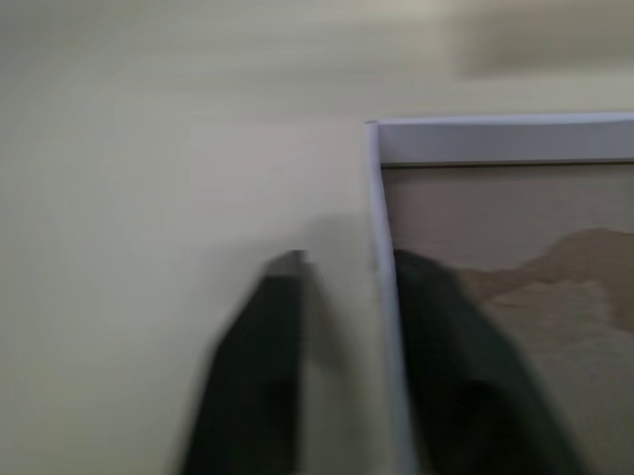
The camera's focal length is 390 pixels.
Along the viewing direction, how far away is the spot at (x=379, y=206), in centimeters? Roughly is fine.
10
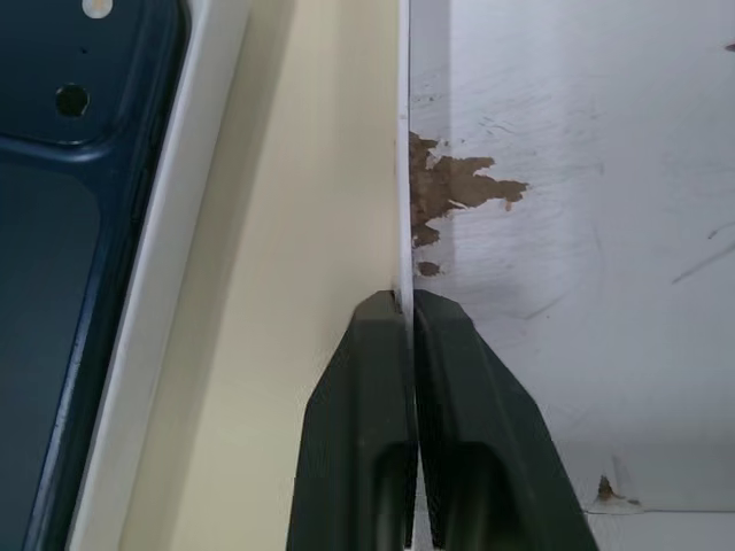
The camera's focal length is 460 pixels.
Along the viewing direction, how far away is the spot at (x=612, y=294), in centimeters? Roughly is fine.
11
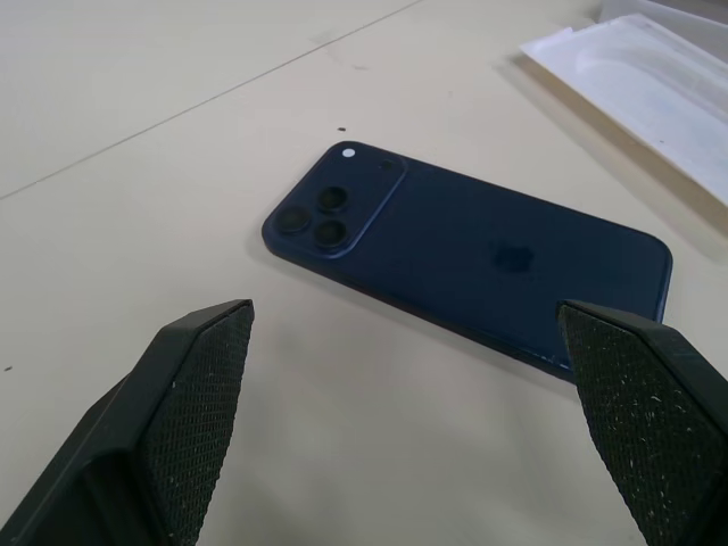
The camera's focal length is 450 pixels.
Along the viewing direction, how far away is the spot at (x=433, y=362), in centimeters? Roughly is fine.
15
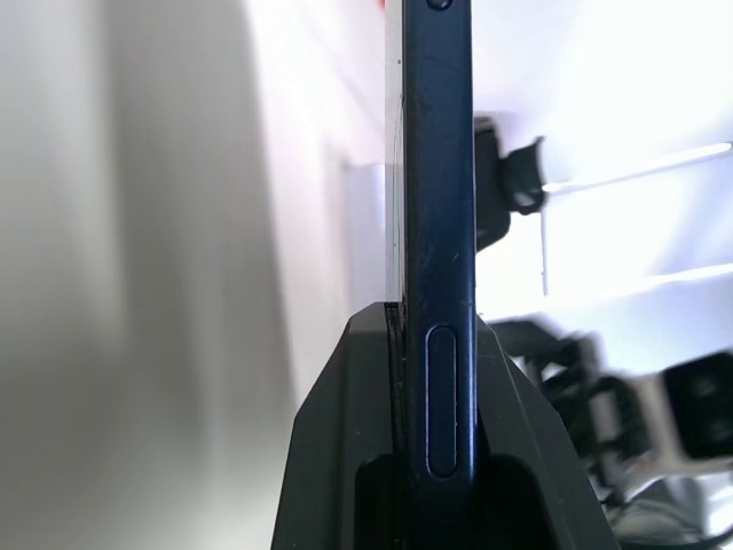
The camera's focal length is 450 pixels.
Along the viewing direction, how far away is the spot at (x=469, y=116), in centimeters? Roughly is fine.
6
